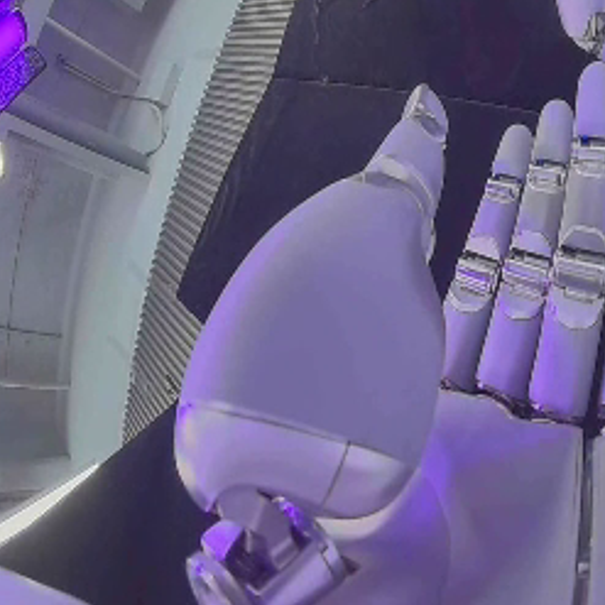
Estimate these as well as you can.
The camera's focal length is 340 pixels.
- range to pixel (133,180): 1.78 metres.
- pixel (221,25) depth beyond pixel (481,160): 0.79 metres.
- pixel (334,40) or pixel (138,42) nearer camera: Pixel (334,40).
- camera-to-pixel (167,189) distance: 1.57 metres.
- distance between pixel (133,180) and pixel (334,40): 1.37 metres.
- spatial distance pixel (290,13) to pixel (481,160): 0.98 metres.
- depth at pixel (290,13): 1.15 metres.
